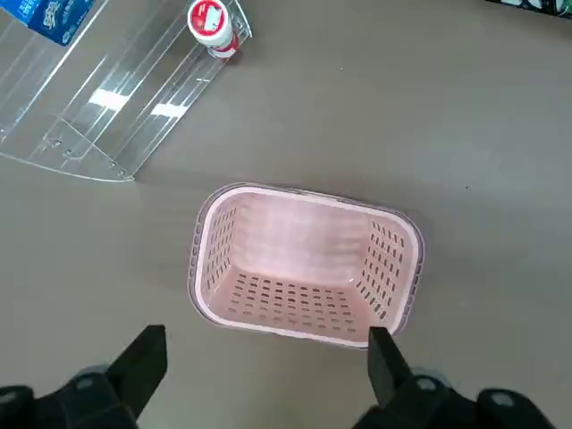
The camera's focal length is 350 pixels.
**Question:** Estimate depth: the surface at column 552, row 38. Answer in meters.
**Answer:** 0.572 meters or so.

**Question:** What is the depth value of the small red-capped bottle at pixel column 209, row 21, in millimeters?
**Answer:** 446 millimeters from the camera.

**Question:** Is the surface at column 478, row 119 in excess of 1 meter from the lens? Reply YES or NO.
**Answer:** NO

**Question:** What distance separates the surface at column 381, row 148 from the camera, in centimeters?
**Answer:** Depth: 60.0 centimeters.

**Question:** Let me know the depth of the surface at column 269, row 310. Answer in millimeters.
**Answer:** About 519 millimeters from the camera.

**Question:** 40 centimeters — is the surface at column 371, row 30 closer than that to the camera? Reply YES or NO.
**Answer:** NO

